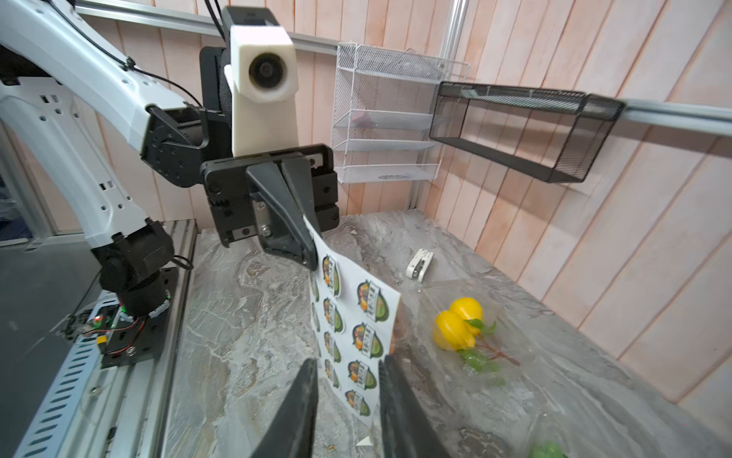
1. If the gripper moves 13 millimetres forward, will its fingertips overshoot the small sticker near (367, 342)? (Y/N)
N.
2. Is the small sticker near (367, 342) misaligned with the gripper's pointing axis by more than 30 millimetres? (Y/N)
N.
